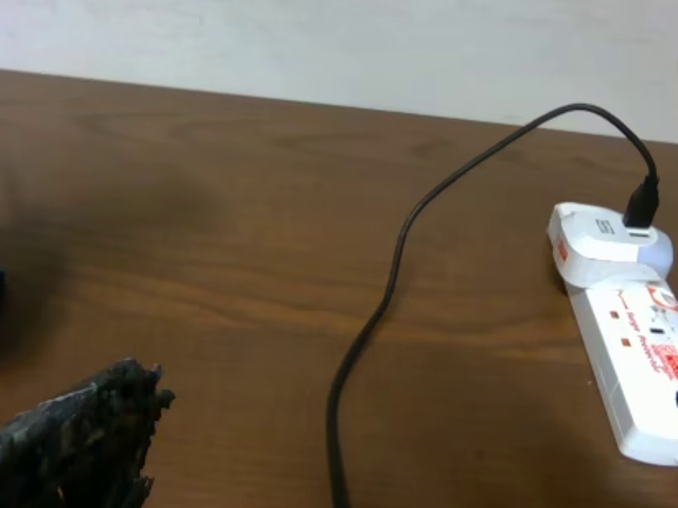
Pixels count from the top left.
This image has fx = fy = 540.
Projected onto the approach axis, the distance from the fingertips to the black plug comes to 262 millimeters.
With the gripper as reference, the black plug sits to the right.
